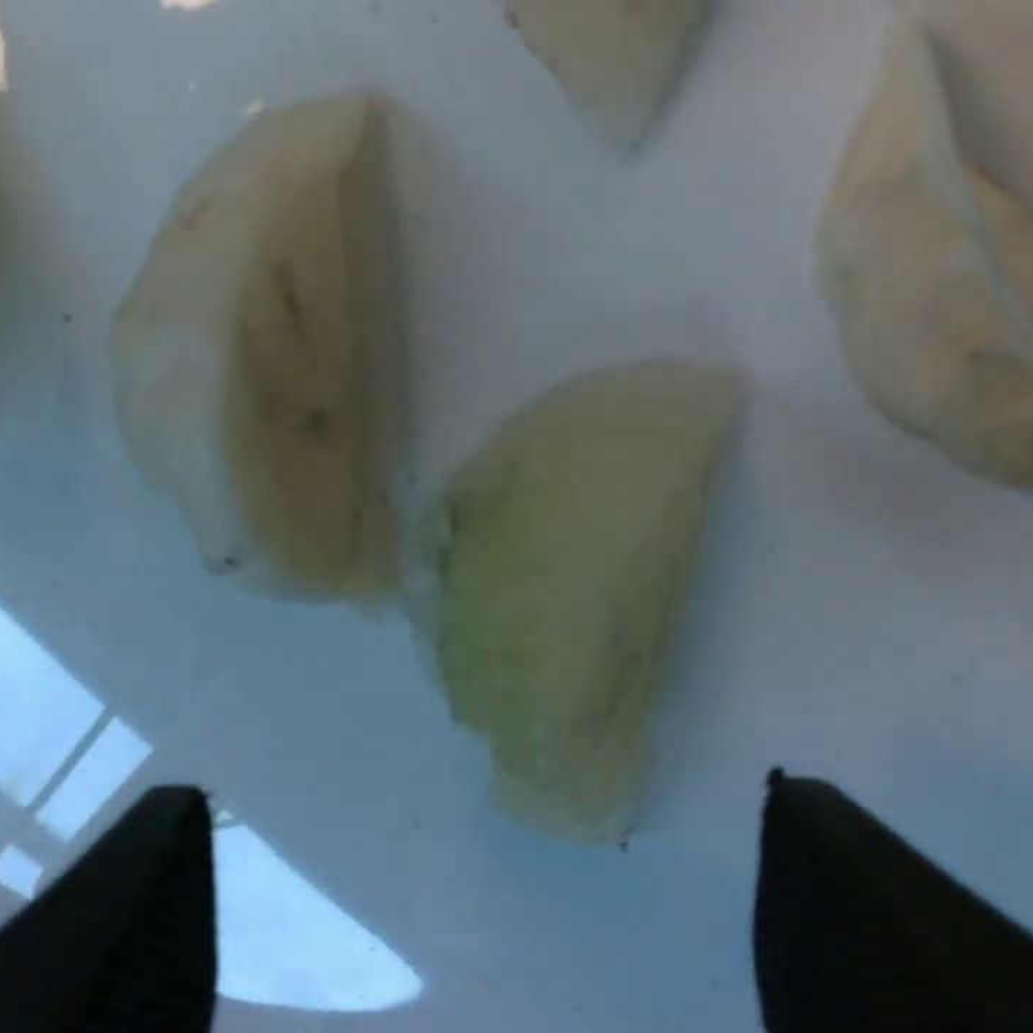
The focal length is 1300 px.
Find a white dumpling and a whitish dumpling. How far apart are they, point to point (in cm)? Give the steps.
White dumpling: at (252, 347), depth ≈ 13.0 cm
Whitish dumpling: at (565, 520), depth ≈ 13.4 cm
Offset across the image ≈ 3.6 cm
Depth offset = 13.4 - 13.0 = 0.4 cm
Distance = √(offset across the image² + depth offset²) = √(3.6² + 0.4²) = 3.6 cm
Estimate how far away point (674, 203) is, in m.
0.138
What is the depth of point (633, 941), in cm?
16.3
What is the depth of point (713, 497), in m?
0.146
